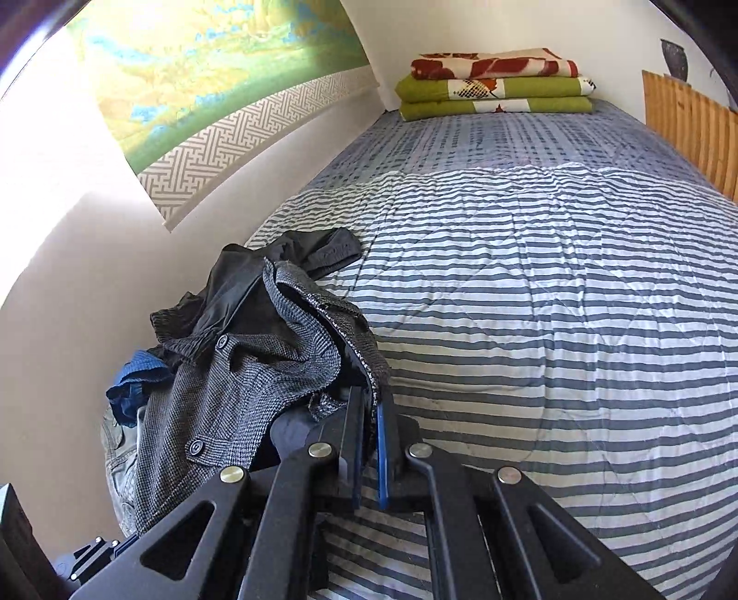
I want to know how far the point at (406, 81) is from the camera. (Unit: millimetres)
911

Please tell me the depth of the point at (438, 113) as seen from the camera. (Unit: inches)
38.6

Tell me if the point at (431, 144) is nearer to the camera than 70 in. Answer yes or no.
Yes.

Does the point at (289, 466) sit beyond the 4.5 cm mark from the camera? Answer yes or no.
Yes.

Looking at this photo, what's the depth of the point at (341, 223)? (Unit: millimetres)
584

